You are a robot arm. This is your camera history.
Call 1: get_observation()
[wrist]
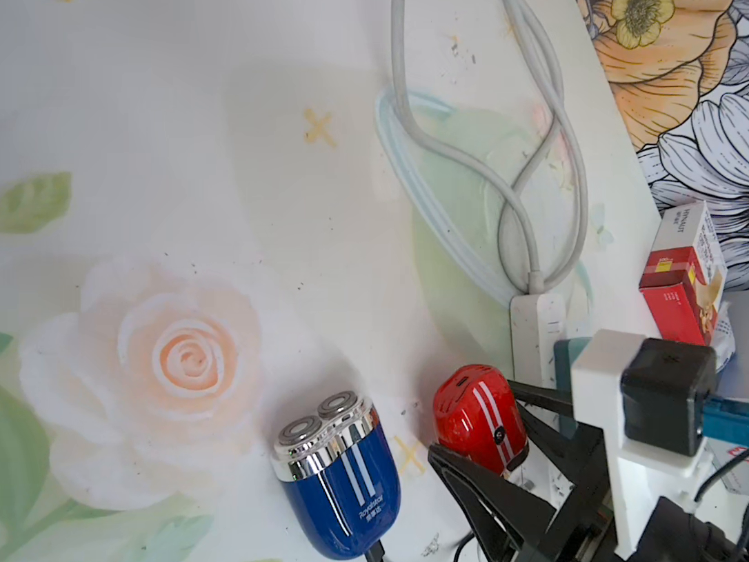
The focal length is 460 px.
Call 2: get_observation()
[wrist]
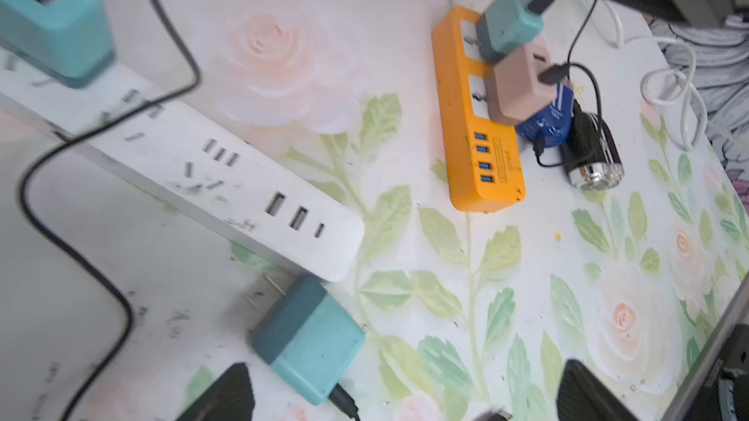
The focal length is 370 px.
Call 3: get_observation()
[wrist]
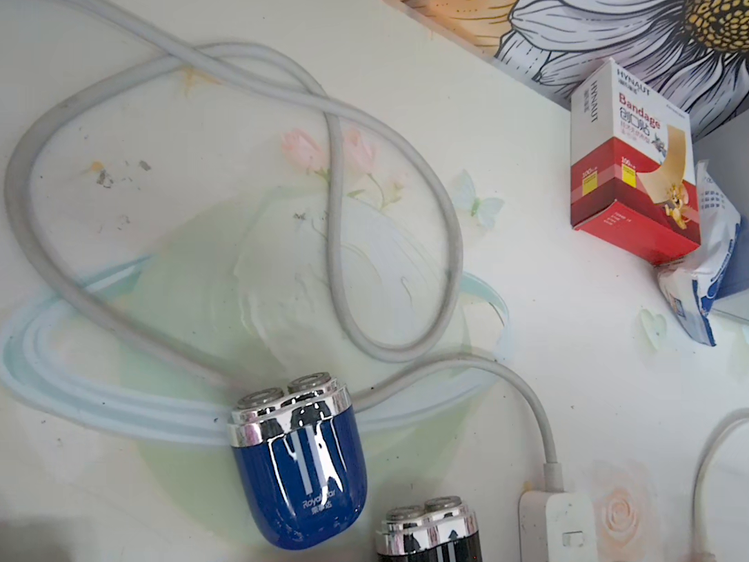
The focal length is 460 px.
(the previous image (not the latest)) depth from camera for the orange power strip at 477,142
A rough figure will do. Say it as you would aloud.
Twenty-eight centimetres
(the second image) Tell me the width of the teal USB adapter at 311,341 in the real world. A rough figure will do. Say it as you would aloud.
Five centimetres
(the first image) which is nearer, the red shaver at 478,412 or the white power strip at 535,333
The red shaver
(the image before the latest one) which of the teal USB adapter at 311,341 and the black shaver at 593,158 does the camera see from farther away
The black shaver
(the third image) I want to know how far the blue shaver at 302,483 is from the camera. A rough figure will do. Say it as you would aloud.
Twenty centimetres
